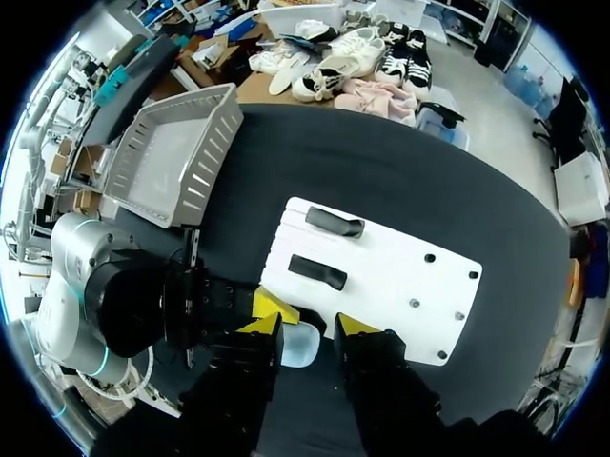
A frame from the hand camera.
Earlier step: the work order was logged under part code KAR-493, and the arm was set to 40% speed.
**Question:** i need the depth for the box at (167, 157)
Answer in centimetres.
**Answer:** 33.9 centimetres

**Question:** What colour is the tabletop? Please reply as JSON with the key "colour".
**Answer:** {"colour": "black"}

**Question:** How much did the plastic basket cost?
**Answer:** Can't tell from the photo.

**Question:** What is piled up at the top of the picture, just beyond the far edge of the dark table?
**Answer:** It's a pile of shoes.

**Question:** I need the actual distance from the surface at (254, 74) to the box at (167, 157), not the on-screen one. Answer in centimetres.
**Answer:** 59.8 centimetres

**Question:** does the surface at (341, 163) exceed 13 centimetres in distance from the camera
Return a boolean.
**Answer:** True

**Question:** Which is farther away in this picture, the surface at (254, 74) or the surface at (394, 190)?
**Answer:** The surface at (254, 74)

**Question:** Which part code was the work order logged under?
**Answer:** KAR-493

